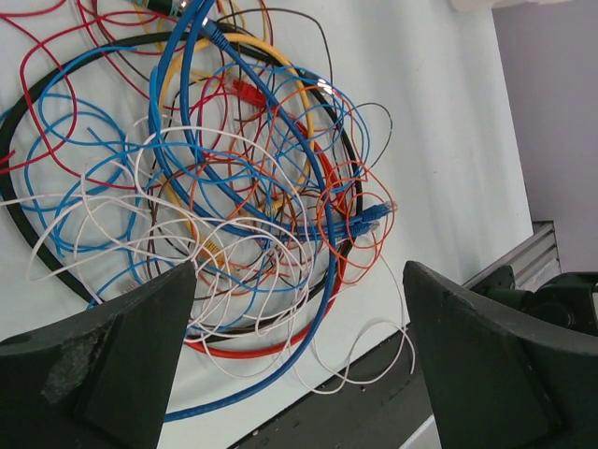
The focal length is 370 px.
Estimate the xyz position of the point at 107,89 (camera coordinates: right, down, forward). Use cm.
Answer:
(-13.7, -9.7, 25.5)

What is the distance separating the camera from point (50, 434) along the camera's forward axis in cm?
6.8

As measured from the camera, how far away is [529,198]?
2.369 feet

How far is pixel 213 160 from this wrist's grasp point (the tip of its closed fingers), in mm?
160

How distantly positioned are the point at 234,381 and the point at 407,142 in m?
0.34

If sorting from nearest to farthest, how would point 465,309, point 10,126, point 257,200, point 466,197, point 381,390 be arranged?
point 465,309, point 10,126, point 257,200, point 381,390, point 466,197

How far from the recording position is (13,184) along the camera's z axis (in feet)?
0.72

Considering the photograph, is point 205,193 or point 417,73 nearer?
point 205,193

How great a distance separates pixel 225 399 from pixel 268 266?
11.2 cm

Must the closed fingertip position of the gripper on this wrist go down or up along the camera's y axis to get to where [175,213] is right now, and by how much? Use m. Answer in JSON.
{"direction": "up", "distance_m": 0.028}

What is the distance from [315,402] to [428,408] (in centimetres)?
17.9

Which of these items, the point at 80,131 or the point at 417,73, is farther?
the point at 417,73

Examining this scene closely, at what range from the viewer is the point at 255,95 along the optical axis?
12.48 inches

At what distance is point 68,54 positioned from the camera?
24.2 cm

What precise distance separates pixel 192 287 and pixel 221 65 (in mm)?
225

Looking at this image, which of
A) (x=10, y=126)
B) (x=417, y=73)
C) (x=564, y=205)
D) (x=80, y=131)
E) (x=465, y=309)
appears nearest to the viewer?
(x=465, y=309)

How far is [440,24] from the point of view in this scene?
0.52m

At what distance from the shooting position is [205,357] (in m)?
0.29

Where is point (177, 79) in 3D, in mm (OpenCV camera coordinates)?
(-97, -114, 281)

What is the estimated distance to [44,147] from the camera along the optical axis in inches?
9.12

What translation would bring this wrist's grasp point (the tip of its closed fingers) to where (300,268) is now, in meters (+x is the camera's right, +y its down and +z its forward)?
(0.000, 0.019, 0.177)

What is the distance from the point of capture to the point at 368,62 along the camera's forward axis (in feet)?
1.38

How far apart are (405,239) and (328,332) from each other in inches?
6.05

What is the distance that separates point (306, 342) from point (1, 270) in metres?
0.21

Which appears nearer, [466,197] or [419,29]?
[419,29]

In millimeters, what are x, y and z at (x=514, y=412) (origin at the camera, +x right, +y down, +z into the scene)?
(43, 37, 73)

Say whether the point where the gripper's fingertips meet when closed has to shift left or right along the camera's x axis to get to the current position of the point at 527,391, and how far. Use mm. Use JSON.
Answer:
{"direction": "right", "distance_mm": 44}
